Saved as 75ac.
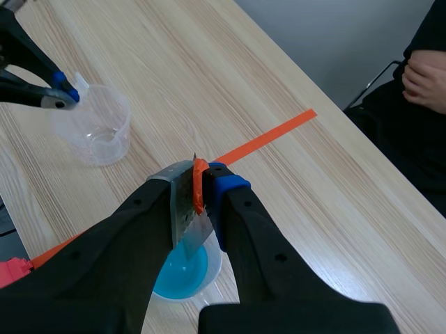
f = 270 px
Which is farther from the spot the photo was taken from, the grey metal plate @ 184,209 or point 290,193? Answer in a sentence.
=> Of the grey metal plate @ 184,209 and point 290,193, the more remote from the camera is point 290,193.
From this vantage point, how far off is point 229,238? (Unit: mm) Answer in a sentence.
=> The camera sees point 229,238 at a depth of 98 mm.
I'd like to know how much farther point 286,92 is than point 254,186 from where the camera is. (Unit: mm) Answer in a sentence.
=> The camera's distance to point 286,92 is greater than its distance to point 254,186 by 119 mm.
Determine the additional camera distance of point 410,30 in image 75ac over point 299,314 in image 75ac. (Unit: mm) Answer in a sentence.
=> Along the optical axis, point 410,30 in image 75ac lies beyond point 299,314 in image 75ac by 809 mm.
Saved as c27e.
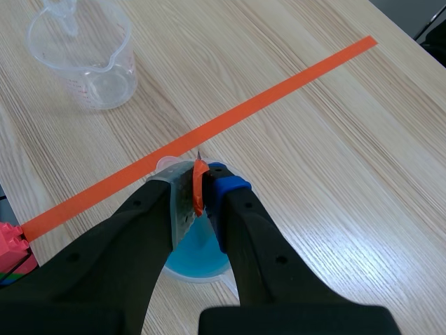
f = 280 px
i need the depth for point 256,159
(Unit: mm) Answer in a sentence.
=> Point 256,159 lies at roughly 325 mm from the camera.
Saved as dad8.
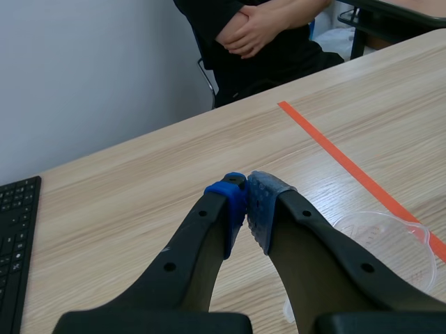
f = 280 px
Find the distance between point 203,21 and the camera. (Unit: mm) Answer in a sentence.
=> Seen from the camera, point 203,21 lies at a depth of 827 mm.
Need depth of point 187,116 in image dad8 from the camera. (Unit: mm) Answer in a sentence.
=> Measured from the camera, point 187,116 in image dad8 is 1153 mm away.
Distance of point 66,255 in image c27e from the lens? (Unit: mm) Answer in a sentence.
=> Relative to the camera, point 66,255 in image c27e sits at a depth of 64 mm.
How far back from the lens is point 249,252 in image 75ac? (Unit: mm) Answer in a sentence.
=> The camera sees point 249,252 in image 75ac at a depth of 73 mm.
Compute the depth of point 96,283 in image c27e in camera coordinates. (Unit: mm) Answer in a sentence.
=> Point 96,283 in image c27e sits 62 mm from the camera.
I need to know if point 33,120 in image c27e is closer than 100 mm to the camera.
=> No.
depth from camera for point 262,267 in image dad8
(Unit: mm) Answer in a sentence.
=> The range from the camera to point 262,267 in image dad8 is 354 mm.
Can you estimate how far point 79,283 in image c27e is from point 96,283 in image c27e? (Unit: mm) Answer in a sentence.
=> From point 96,283 in image c27e to point 79,283 in image c27e it is 6 mm.
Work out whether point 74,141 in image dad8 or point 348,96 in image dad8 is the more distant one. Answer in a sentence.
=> Of point 74,141 in image dad8 and point 348,96 in image dad8, the one with the larger depth is point 74,141 in image dad8.
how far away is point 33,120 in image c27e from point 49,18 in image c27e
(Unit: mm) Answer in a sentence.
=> The Euclidean distance from point 49,18 in image c27e to point 33,120 in image c27e measures 112 mm.
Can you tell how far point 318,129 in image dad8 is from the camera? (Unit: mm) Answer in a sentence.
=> Point 318,129 in image dad8 sits 520 mm from the camera.
